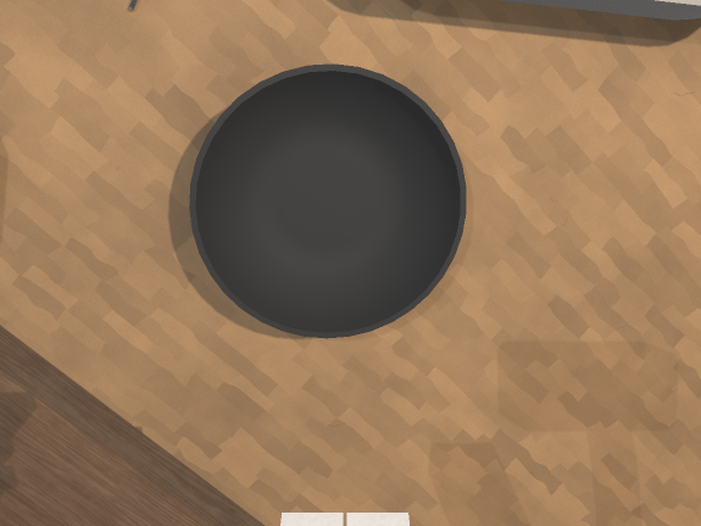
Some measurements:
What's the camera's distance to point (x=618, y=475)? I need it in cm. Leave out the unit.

39.9

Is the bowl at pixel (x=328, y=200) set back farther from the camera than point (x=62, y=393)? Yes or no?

no

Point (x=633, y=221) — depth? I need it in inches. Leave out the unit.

13.9

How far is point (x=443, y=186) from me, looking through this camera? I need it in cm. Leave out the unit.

31.5

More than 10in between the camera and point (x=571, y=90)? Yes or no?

yes

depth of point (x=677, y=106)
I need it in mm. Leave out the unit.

338

